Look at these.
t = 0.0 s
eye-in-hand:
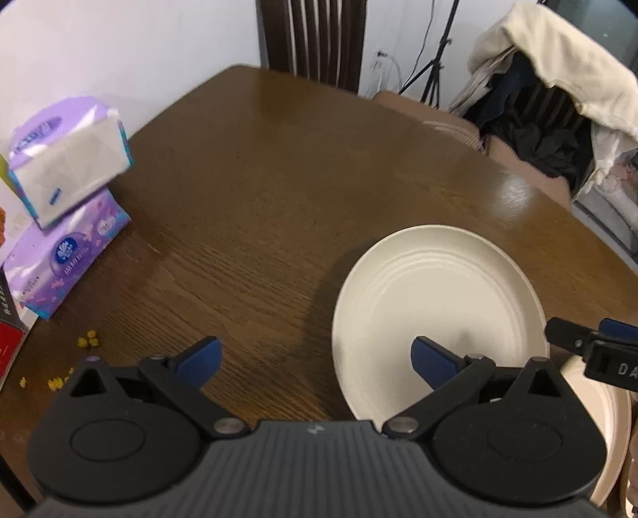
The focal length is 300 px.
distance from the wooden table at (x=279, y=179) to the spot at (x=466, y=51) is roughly 130.6 cm
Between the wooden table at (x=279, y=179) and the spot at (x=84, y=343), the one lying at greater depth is the wooden table at (x=279, y=179).
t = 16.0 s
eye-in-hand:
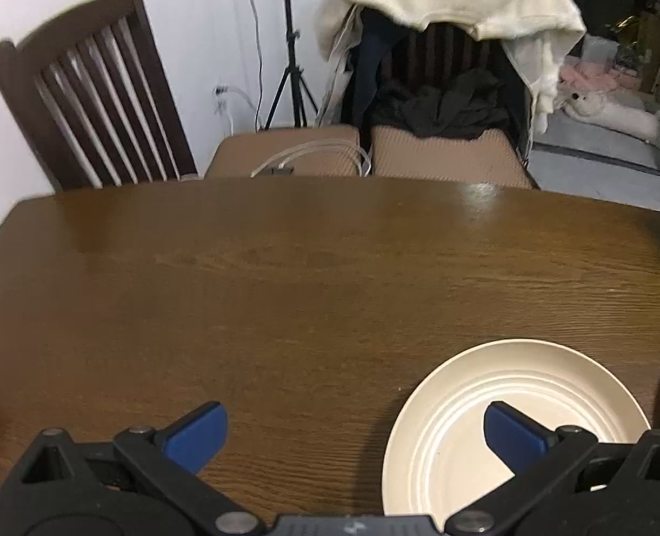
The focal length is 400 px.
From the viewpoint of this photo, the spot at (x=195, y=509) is 6.0 cm away.
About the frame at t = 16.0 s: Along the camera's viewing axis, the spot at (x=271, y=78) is 136.2 cm out.
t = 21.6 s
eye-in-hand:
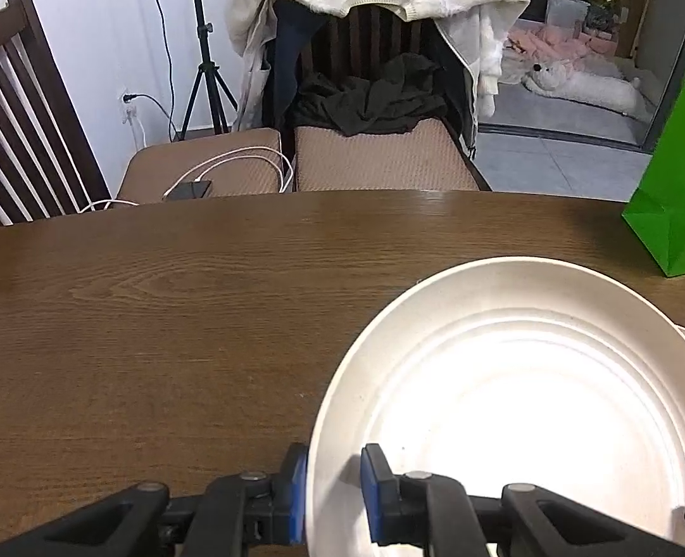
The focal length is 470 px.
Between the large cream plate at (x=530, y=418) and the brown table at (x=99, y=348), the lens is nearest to the large cream plate.
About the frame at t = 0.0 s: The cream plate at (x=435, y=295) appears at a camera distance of 23.3 cm.
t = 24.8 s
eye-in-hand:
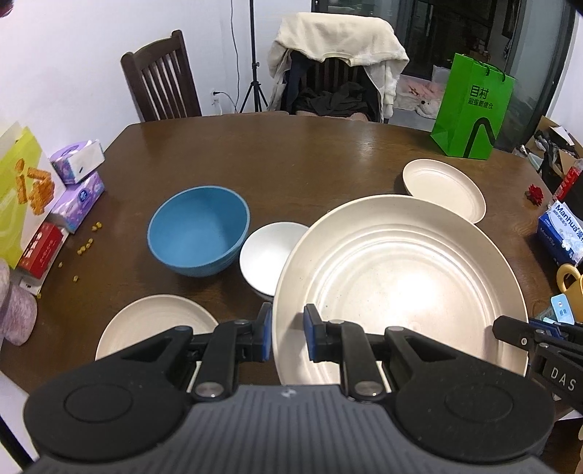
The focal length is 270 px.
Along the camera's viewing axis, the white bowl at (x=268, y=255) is 37.5 cm out.
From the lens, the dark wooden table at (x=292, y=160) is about 55.8 cm away.
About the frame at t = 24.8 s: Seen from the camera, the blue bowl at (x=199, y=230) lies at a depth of 41.9 cm.
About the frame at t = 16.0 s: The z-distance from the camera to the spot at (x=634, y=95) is 233.2 cm.
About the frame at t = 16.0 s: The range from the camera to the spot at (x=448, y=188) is 40.7 cm.
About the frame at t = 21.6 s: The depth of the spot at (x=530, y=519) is 7.4 cm.
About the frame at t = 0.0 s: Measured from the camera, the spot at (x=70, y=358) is 18.7 cm away.
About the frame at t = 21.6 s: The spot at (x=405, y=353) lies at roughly 17.6 cm from the camera.
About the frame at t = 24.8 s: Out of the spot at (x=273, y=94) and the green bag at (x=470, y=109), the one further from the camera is the spot at (x=273, y=94).
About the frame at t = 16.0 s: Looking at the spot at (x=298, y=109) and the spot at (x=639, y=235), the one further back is the spot at (x=298, y=109).
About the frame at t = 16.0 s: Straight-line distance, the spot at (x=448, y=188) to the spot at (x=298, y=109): 117.1 cm.
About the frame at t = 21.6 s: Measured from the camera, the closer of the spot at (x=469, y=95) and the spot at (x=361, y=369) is the spot at (x=361, y=369).
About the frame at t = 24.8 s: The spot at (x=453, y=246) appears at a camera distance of 19.4 cm.
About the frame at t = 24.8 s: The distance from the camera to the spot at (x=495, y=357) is 14.8 cm.
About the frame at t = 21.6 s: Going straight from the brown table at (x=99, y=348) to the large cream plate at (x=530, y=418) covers 34.6 cm.
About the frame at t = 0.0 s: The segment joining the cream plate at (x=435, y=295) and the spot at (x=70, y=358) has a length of 32.7 cm.
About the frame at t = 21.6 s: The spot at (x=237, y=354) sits 36.8 cm from the camera.
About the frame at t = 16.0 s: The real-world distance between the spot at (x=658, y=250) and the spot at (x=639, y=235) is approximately 2.9 cm.
